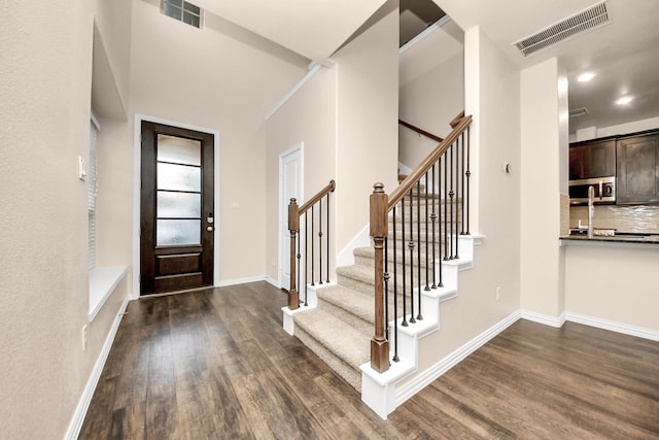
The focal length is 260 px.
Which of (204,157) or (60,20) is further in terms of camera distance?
(204,157)

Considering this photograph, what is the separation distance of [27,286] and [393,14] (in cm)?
412

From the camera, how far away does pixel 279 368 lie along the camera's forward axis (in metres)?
1.96

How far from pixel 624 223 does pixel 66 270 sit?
6224 mm

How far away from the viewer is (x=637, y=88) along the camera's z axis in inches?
128

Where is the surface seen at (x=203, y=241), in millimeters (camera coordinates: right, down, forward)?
(-1974, 338, 4145)

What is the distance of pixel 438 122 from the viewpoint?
3.94 meters

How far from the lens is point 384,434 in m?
1.36

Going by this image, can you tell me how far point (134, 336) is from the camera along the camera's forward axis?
2.48m

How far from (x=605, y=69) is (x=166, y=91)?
5.40 m

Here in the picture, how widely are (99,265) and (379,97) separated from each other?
4.15m

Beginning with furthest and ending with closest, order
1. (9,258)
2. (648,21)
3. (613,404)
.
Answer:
(648,21) → (613,404) → (9,258)

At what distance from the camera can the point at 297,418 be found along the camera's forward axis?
57.9 inches

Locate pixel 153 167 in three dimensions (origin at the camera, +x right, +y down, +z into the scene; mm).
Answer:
(-2491, -745, 3758)

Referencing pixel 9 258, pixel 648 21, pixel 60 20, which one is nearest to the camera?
pixel 9 258

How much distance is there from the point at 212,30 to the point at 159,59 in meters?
0.78

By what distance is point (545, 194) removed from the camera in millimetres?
2789

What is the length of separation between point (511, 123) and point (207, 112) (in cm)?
409

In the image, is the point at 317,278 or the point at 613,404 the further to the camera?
the point at 317,278

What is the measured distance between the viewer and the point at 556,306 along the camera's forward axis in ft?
8.88

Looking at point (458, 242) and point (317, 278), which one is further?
point (317, 278)

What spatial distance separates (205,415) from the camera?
1.50 meters

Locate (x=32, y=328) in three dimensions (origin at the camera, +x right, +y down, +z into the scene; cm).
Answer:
(-111, 40, 99)
